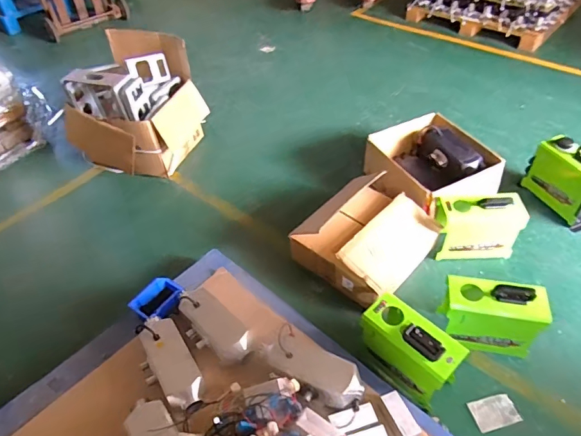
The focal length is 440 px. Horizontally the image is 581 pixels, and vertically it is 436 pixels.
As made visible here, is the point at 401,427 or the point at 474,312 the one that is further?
the point at 474,312

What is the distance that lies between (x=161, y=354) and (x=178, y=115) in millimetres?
1292

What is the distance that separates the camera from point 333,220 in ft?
5.510

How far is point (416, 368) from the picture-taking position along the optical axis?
1290 mm

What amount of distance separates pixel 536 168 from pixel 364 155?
0.776m

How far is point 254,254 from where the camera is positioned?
1890 millimetres

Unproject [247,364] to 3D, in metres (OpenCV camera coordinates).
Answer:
(-0.135, 0.464, 1.376)

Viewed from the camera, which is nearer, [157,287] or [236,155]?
[157,287]

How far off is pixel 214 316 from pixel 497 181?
1322 millimetres

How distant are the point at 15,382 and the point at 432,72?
8.095 ft

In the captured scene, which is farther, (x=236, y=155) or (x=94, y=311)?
(x=236, y=155)

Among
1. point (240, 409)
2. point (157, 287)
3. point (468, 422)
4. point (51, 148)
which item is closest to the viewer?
point (240, 409)

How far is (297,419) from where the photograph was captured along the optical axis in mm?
1189

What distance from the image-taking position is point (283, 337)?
1.393 m

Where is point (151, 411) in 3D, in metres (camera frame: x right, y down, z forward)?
(-0.385, 0.536, 1.205)

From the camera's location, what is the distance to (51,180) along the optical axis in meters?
2.537

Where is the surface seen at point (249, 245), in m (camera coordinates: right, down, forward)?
(-0.180, 0.119, 1.891)

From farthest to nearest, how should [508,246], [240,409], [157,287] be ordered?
1. [508,246]
2. [157,287]
3. [240,409]

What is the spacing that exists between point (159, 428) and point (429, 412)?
2.648 feet

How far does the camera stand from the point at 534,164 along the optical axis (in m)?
1.977

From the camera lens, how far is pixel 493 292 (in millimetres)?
1412

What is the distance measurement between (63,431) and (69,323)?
50.4 centimetres

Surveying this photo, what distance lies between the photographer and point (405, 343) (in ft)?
4.263
